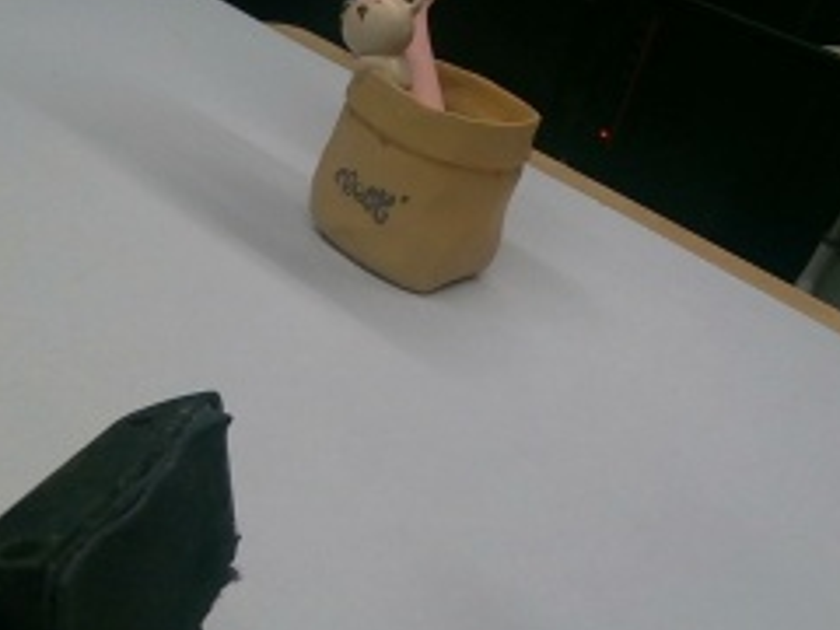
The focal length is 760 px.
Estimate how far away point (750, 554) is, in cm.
24.8
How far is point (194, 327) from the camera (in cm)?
25.9
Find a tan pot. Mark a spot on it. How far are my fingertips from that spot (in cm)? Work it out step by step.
Where the fingertips would meet: at (545, 422), depth ≈ 11.2 cm
Tan pot: at (418, 176), depth ≈ 29.4 cm
Ahead = object depth - fingertip depth = 29.4 - 11.2 = 18.2 cm
Right of the fingertips ≈ -3.5 cm
Down from the fingertips ≈ -8.4 cm
Total distance = √(ahead² + right² + down²) = √(18.2² + (-3.5)² + (-8.4)²) = 20.3 cm
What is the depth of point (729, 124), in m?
1.728
